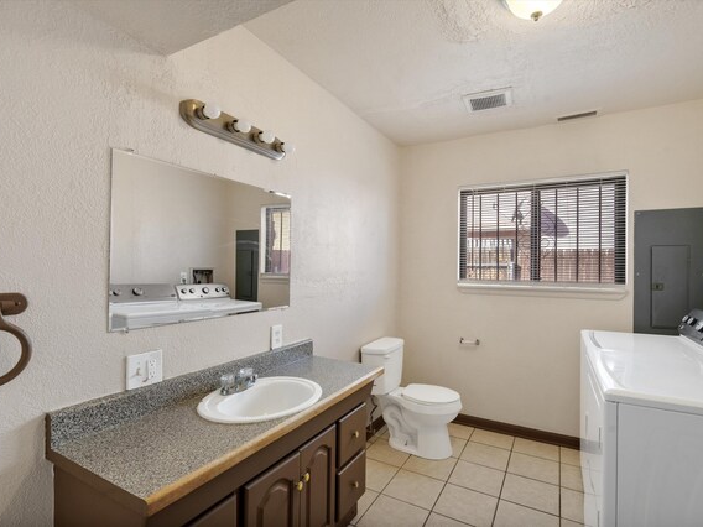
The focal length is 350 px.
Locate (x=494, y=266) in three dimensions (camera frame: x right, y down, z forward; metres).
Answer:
(1.22, 0.03, 2.97)

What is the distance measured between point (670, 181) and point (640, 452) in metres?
2.04

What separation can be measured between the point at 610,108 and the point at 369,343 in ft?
7.92

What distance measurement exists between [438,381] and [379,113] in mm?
2295

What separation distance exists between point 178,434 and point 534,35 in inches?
89.1

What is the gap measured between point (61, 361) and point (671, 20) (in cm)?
276

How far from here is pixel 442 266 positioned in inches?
123

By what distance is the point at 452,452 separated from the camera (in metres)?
2.57

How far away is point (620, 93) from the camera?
7.27 ft

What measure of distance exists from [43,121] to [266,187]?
0.91 m

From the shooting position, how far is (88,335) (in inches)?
45.8

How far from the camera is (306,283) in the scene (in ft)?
6.98

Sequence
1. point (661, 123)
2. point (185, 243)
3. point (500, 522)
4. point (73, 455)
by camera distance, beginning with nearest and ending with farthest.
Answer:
point (73, 455), point (185, 243), point (500, 522), point (661, 123)

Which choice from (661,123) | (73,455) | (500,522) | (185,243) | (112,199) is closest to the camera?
(73,455)

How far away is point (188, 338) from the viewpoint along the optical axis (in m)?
1.47

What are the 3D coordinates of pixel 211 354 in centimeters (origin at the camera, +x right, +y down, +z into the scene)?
(-62, 40, 156)

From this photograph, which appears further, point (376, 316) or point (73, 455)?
point (376, 316)

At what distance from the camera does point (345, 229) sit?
251cm

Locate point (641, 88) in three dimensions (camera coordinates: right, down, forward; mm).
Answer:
(1803, -1086, 2155)

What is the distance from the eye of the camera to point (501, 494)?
6.91 feet

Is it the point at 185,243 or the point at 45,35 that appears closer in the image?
the point at 45,35

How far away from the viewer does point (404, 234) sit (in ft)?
10.9

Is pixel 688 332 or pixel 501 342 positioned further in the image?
pixel 501 342
